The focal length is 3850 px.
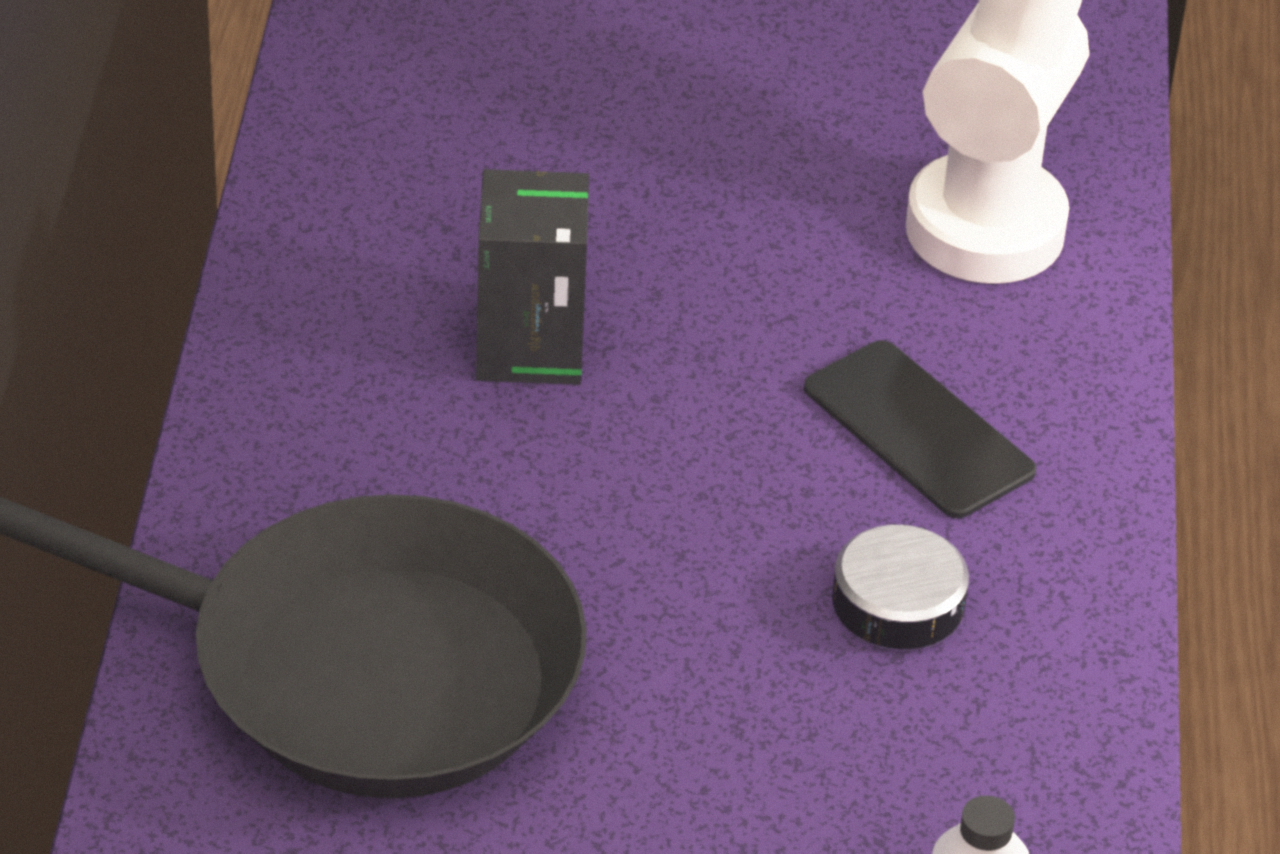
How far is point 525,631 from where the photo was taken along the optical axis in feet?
7.977

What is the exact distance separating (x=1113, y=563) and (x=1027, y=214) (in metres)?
0.307

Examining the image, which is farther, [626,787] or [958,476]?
[958,476]

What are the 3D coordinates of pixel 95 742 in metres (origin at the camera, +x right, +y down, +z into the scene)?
(-0.333, 0.193, 2.355)

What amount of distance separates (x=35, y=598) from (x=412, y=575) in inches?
18.91

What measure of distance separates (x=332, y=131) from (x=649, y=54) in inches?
9.89

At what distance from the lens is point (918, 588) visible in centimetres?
243.0

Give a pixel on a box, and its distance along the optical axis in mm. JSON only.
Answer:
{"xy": [531, 276], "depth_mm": 2535}

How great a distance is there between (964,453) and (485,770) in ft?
1.403

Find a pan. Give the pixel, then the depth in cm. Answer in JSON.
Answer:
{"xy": [369, 636], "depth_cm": 242.3}

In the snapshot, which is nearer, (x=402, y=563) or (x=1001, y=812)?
(x=1001, y=812)

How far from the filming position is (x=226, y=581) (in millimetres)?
2402

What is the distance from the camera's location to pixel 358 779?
2288mm

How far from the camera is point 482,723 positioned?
7.788ft

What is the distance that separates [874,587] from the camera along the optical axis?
242.9 centimetres

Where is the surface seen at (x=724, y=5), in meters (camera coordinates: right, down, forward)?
(0.064, -0.319, 2.913)

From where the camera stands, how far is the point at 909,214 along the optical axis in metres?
2.712

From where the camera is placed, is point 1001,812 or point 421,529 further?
point 421,529

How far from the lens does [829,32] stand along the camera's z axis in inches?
113.95
